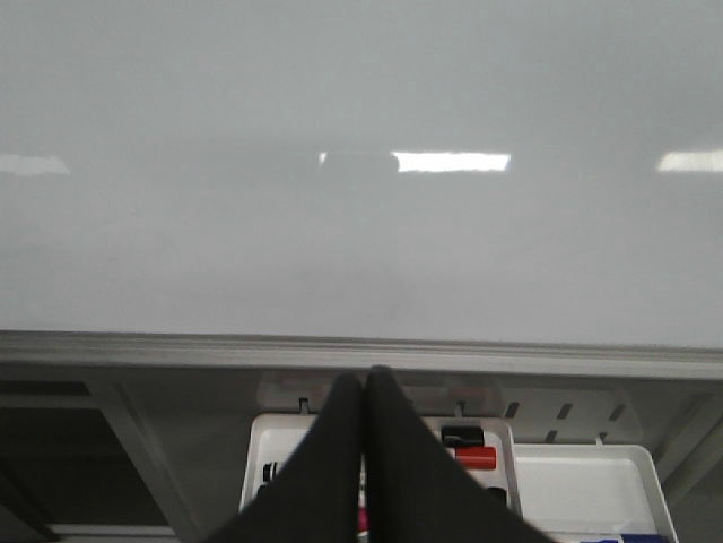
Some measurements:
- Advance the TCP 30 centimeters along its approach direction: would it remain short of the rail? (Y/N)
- N
